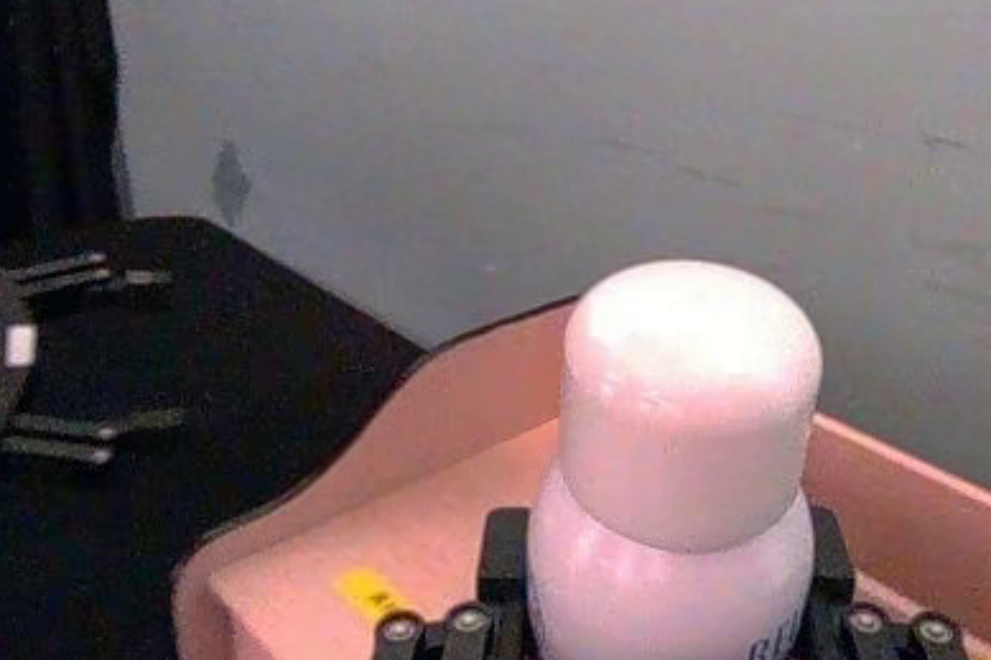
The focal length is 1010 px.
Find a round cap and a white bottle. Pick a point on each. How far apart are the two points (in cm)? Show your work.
Round cap: pixel (689, 358), depth ~ 12.0 cm
White bottle: pixel (673, 521), depth ~ 12.3 cm
Offset across the image ~ 2.1 cm
Depth offset = 12.3 - 12.0 = 0.3 cm
Straight-line distance = sqrt(offset across the image**2 + depth offset**2) = sqrt(2.1**2 + 0.3**2) = 2.1 cm
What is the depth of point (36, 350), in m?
0.388
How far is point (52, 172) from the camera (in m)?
0.977
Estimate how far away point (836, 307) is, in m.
0.465
